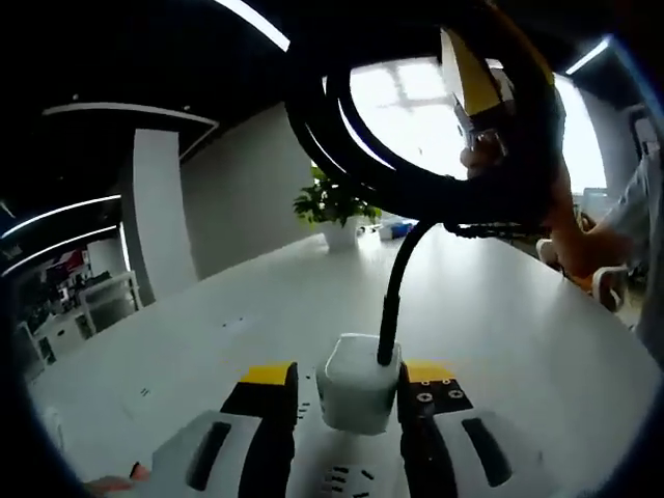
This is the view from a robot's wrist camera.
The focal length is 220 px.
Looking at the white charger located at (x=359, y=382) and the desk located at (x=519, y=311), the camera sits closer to the white charger.
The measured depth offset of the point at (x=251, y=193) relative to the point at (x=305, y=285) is 179.1 cm.
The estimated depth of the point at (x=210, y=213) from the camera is 244.8 cm.
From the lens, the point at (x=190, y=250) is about 210.1 cm away.
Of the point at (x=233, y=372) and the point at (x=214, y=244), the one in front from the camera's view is the point at (x=233, y=372).
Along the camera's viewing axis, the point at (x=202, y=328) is 34.4 cm out.
